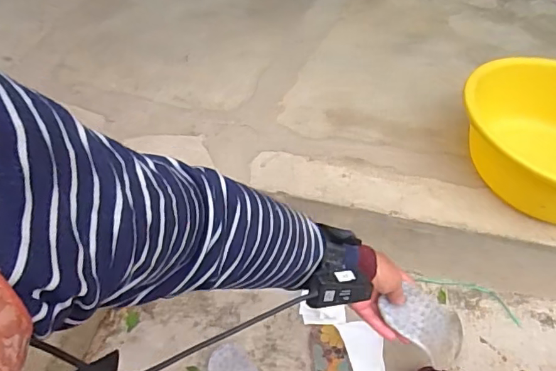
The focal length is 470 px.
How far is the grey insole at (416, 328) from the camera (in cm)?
67.2
